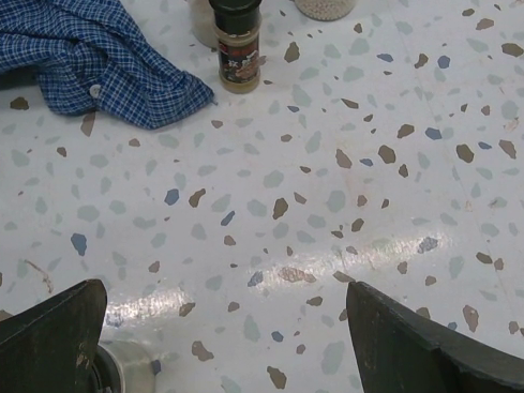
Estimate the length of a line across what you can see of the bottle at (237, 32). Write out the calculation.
True size: about 3.4 cm
Edges: (215, 32), (258, 32)
Apparent size = 258 - 215 = 43 px
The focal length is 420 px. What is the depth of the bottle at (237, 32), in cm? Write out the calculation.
Distance from the camera = focal length * true size / apparent size = 420 * 3.4 / 43 = 33.2 cm
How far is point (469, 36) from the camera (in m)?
0.415
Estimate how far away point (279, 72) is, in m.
0.406
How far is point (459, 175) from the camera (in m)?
0.372
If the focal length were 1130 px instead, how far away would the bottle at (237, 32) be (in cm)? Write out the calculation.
Distance from the camera = focal length * true size / apparent size = 1130 * 3.4 / 43 = 89.3 cm
